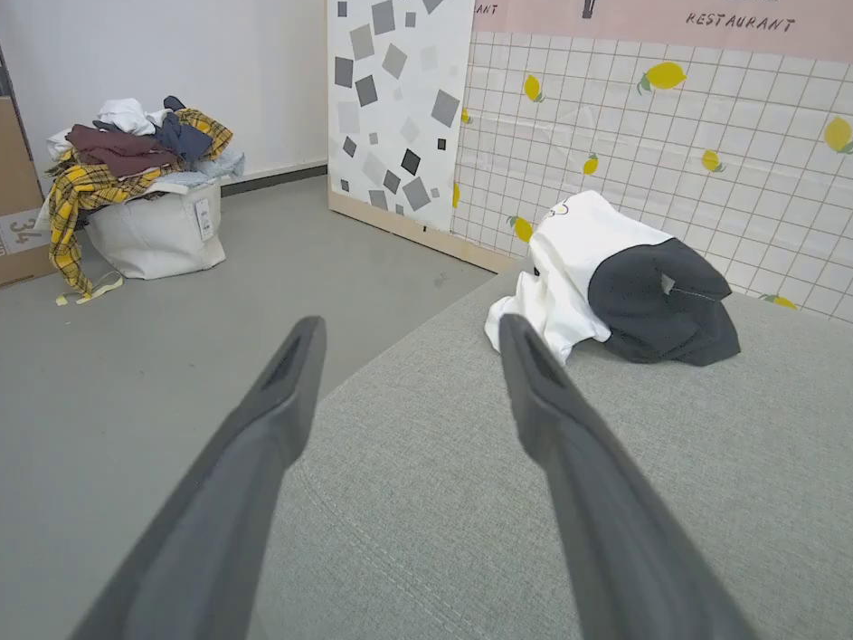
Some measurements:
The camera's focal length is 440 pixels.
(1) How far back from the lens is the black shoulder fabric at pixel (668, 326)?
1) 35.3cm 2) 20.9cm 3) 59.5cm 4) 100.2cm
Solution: 1
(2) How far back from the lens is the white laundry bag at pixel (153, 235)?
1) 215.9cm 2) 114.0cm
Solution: 2
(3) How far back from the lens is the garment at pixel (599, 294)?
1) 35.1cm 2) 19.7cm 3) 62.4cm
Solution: 1
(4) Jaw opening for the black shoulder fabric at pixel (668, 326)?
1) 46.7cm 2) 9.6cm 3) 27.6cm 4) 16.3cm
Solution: 2
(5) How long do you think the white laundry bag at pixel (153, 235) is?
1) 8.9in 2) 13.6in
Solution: 2
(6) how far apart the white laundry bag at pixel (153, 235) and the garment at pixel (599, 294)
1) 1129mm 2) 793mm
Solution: 1
